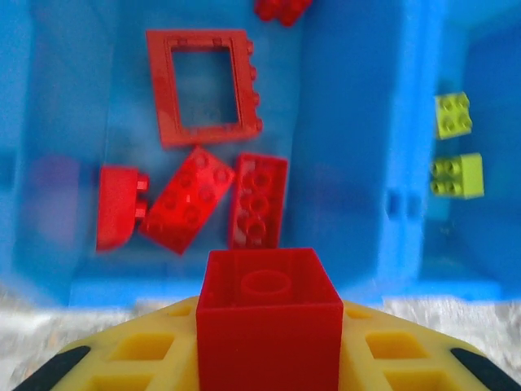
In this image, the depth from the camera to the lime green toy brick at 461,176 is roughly 244 mm.
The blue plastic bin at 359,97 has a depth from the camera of 163 mm.
